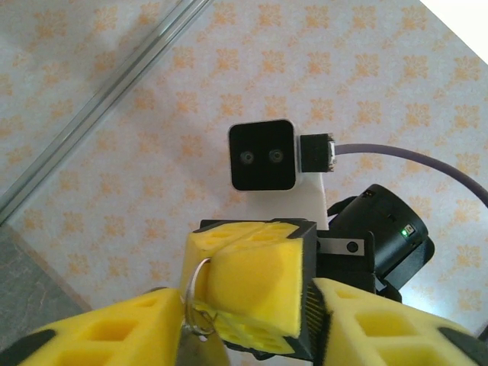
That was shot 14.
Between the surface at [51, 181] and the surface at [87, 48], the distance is 0.32 m.
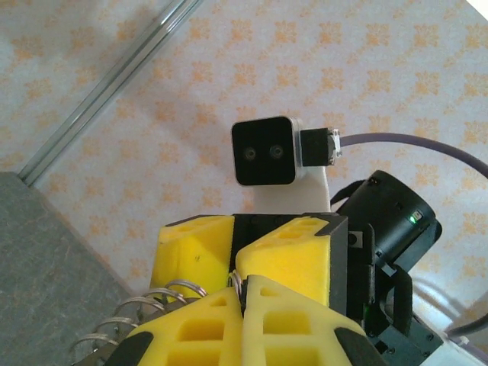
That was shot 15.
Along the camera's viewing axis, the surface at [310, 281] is 0.10 m out.
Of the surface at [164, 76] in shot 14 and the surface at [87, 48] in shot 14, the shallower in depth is the surface at [87, 48] in shot 14.
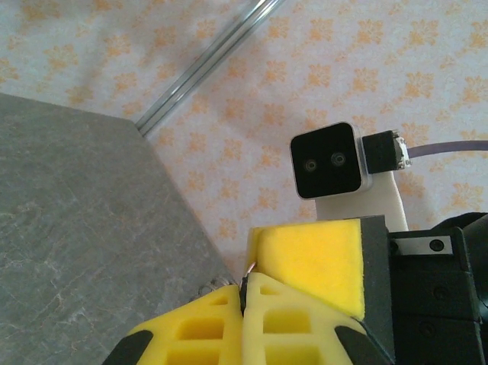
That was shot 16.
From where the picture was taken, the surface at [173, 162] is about 0.77 m away.
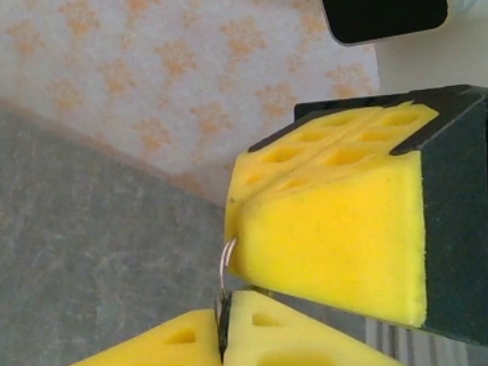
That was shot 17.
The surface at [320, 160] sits 0.11 m from the camera.
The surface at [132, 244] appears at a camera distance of 0.61 m.
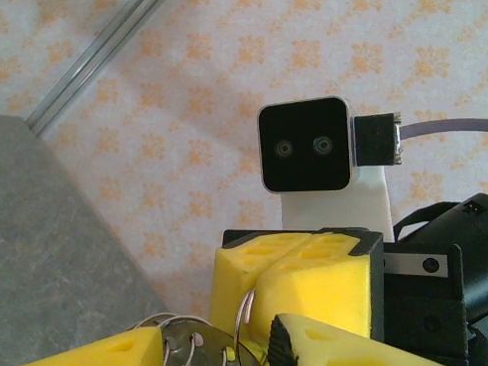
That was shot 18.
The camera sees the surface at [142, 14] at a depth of 0.69 m.
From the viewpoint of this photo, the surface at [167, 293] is 0.74 m away.
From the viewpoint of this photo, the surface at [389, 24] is 0.62 m away.
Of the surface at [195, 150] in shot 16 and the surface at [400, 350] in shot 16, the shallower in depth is the surface at [400, 350] in shot 16.
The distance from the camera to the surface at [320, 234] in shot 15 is 0.11 m.
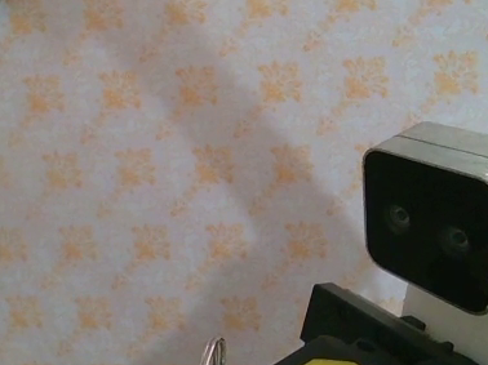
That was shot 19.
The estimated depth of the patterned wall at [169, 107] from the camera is 0.60 m.
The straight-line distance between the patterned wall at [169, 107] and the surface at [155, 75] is 0.04 m.
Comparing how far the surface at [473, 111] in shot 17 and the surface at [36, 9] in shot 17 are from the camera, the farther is the surface at [36, 9] in shot 17.
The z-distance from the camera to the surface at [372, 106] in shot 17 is 0.15 m.
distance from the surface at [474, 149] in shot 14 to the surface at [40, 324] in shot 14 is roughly 0.89 m
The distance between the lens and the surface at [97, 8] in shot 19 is 0.59 m.
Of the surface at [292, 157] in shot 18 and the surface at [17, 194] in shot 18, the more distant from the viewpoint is the surface at [17, 194] in shot 18.
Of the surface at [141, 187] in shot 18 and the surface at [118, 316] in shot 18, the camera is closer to the surface at [118, 316] in shot 18.
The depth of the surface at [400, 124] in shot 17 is 0.13 m.
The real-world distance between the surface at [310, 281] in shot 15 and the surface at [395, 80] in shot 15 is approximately 0.65 m.
